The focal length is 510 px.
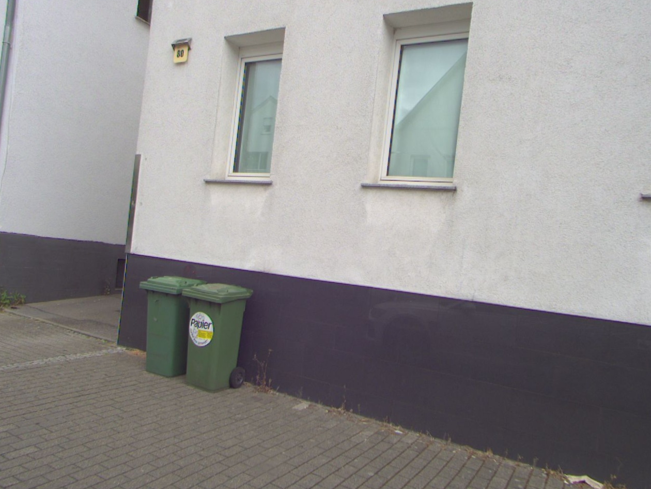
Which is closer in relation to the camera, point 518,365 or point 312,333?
point 518,365

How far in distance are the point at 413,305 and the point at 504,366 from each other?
2.68ft

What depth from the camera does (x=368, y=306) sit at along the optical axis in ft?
14.5

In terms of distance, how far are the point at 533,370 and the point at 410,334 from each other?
3.17 feet

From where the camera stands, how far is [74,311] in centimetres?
768

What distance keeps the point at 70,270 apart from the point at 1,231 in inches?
51.0

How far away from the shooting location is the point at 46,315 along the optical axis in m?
7.24

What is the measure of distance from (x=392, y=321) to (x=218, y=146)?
8.75 feet

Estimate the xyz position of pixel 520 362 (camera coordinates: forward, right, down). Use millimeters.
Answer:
(3829, 1447, 845)

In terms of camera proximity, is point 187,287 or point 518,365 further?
point 187,287

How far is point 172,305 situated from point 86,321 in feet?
10.0

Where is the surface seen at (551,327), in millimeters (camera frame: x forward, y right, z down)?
(3750, 1642, 579)

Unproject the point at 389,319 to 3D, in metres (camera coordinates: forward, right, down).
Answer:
(4.32, 0.54, 0.61)

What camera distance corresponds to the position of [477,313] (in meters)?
3.99

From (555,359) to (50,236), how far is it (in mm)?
7546

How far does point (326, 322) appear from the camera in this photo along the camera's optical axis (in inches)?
181

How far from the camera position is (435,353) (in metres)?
4.15

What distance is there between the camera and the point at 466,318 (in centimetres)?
404

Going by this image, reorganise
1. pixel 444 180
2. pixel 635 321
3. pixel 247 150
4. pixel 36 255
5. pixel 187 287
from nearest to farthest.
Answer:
1. pixel 635 321
2. pixel 444 180
3. pixel 187 287
4. pixel 247 150
5. pixel 36 255

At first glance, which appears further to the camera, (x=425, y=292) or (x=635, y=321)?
(x=425, y=292)

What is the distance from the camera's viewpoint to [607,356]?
3.58m

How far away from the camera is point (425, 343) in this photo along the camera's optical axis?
415 cm

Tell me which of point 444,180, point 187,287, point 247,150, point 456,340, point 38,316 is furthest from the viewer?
point 38,316
